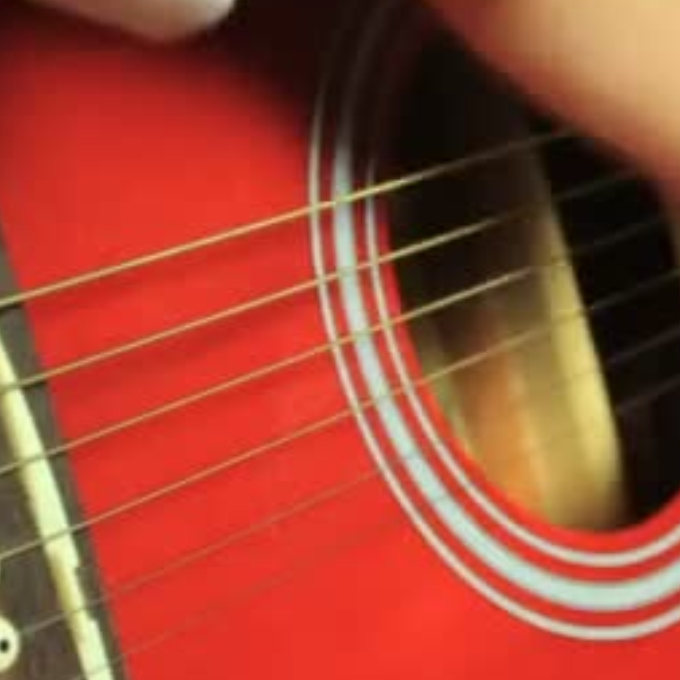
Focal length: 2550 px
Does the guitar sound hole fall at a range of less than 1000 mm from the camera? Write 1 for yes and 0 for no.
Answer: 1
Is the surface at (157,624) more than 700 mm from where the picture was taken? Write 1 for yes and 0 for no.
Answer: 0
Estimate the camera's range to the surface at (326,678). (in millimetres) A rough figure will do.
Answer: 477 mm.
what depth is the surface at (541,194) at
(in millimetres) A rough figure will do.
Answer: 517 mm.
distance camera the surface at (267,162)
(in millimetres) A rough figure will do.
Answer: 469 mm.
Give me the direct distance from the surface at (157,624) to the guitar sound hole at pixel (552,305). (in millimetres) A rough figure will do.
Answer: 113 mm.
